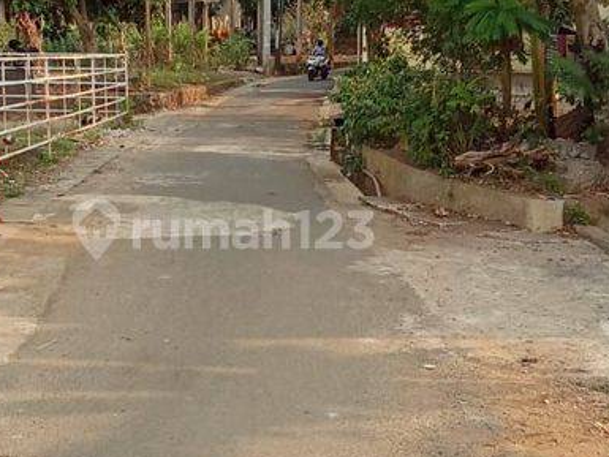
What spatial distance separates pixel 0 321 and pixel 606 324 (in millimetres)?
3881

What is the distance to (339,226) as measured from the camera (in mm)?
10936

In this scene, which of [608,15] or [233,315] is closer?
[233,315]

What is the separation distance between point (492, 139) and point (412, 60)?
19.1 ft

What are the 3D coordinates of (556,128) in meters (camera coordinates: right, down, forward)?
(2.89, -1.15, 13.15)

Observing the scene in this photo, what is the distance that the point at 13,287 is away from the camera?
8.13m

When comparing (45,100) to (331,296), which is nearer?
(331,296)

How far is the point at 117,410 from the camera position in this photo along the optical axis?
17.8ft

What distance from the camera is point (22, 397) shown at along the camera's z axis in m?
5.60

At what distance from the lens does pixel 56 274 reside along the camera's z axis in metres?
8.55

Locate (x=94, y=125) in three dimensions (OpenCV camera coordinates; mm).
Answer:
(-3761, -1841, 19795)

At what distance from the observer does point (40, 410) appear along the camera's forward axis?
5408mm

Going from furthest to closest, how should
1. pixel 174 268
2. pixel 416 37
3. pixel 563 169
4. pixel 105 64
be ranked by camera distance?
pixel 105 64 > pixel 416 37 > pixel 563 169 > pixel 174 268

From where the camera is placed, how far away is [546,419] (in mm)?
5370

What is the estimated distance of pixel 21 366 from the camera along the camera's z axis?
20.3 feet

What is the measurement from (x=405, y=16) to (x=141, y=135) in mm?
7412

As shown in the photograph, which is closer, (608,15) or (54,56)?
(54,56)

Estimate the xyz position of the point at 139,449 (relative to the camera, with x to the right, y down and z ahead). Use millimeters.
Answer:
(-722, 973, 4870)

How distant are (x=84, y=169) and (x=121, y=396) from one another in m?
9.75

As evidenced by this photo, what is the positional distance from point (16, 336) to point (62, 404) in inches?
56.8

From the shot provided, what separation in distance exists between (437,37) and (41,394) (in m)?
9.31

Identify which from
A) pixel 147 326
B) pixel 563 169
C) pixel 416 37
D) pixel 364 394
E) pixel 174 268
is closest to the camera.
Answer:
pixel 364 394

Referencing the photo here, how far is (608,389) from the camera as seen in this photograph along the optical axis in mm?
5851
